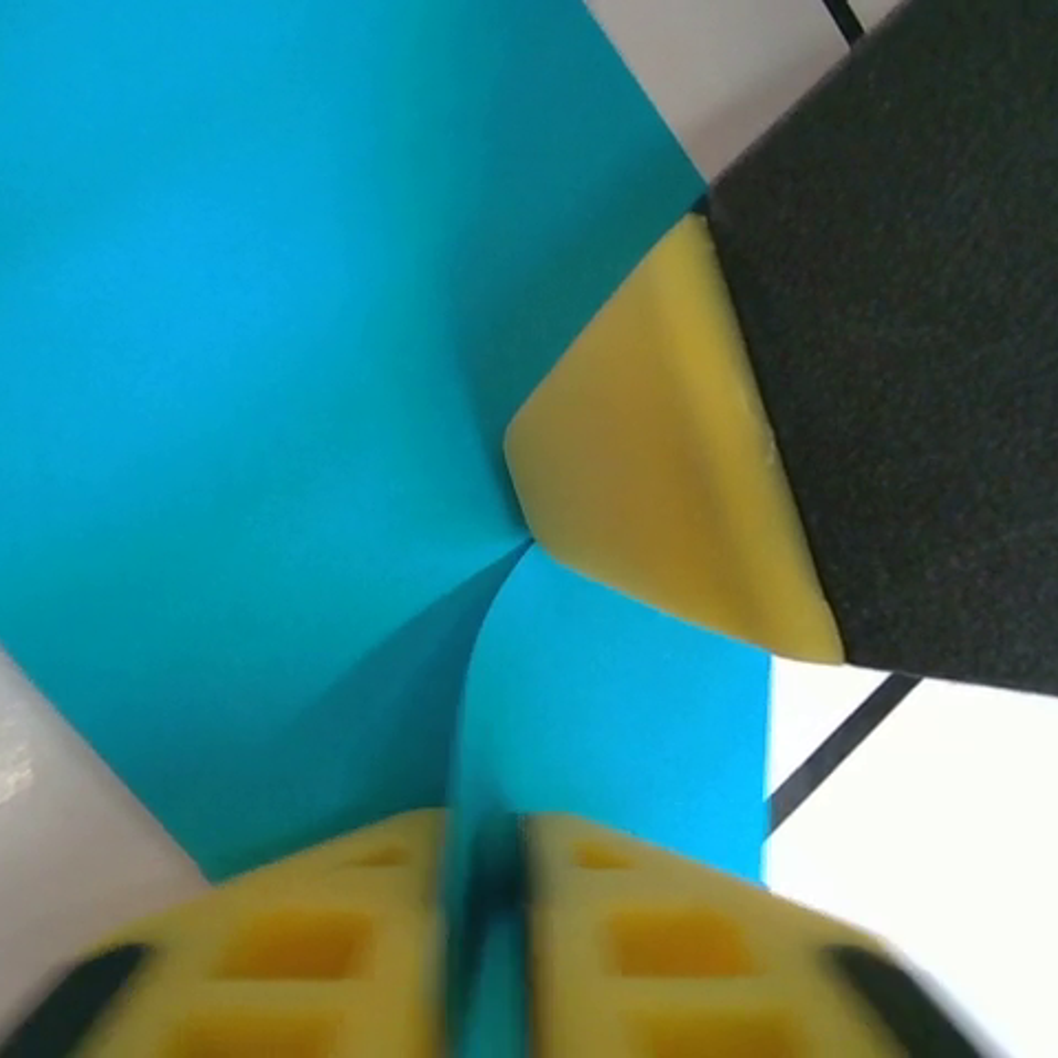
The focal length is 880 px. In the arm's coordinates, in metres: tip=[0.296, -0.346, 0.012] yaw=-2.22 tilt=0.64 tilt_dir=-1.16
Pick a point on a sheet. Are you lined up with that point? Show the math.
Sheet: pixel (219, 331)
Spot straight below the gripper: (487, 850)
Offset right in the picture: about -0.029 m
Offset up in the picture: about 0.055 m
Picture right, in the arm's axes = (cos(yaw), sin(yaw)) = (cos(-2.22), sin(-2.22)) = (-0.605, -0.797)
Picture up, in the arm's axes = (-sin(yaw), cos(yaw)) = (0.797, -0.605)
Move = offset right * picture right + offset up * picture up = -0.029 * (-0.605, -0.797) + 0.055 * (0.797, -0.605) = (0.061, -0.010) m
Goal = tip + move = (0.296, -0.346) + (0.061, -0.010) = (0.357, -0.356) m
Distance to move = sqrt(0.061^2 + (-0.010)^2) = 0.062 m
Lined up (within 0.02 m)? 0.062 >= 0.02, so no
